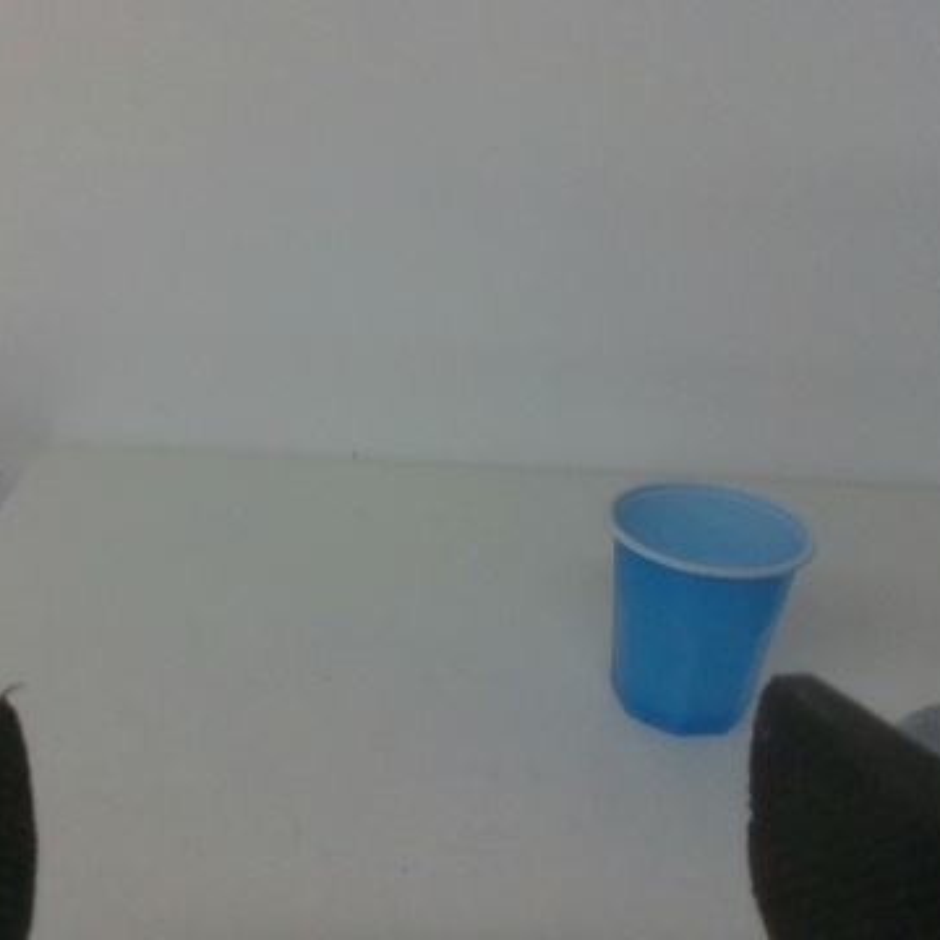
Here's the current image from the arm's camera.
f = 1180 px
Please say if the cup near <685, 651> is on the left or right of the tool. right
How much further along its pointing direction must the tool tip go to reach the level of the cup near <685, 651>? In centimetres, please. 25.8 cm
